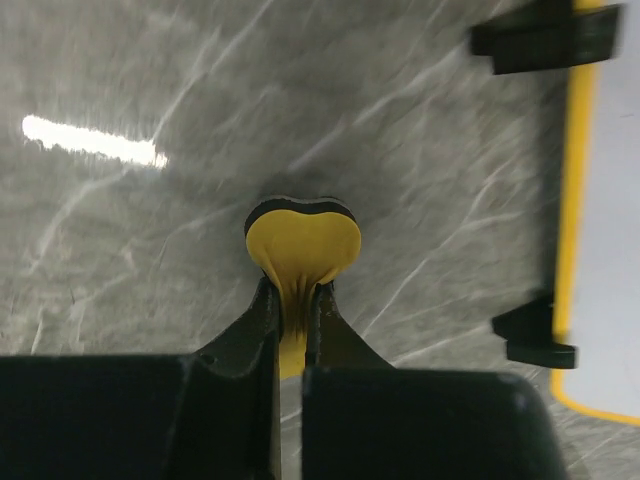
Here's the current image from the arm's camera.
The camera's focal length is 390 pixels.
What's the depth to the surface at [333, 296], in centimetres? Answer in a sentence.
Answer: Seen from the camera, the surface at [333, 296] lies at a depth of 12.7 cm.
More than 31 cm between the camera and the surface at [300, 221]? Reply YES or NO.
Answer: NO
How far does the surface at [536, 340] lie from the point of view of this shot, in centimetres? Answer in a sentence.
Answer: The distance from the camera to the surface at [536, 340] is 19.2 cm.
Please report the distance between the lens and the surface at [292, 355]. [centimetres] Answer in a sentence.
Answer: Along the camera's viewing axis, the surface at [292, 355] is 14.1 cm out.
